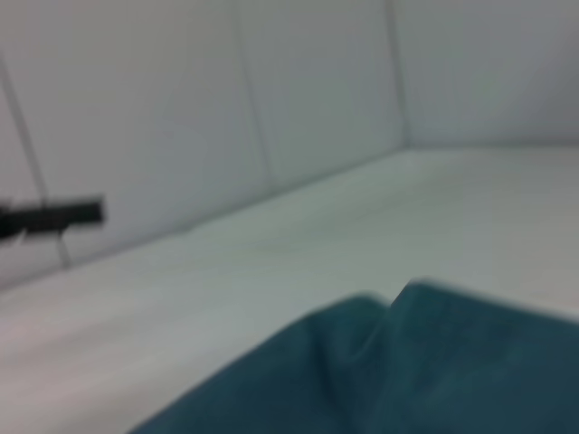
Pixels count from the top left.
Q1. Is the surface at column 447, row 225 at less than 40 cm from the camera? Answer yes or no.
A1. no

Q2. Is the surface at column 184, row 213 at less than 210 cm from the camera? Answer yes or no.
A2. yes

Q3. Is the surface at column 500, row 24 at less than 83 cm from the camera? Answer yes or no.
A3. no

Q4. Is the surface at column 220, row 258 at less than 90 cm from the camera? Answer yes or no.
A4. yes

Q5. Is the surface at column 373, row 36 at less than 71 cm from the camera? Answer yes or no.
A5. no

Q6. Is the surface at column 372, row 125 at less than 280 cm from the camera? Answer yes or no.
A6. yes

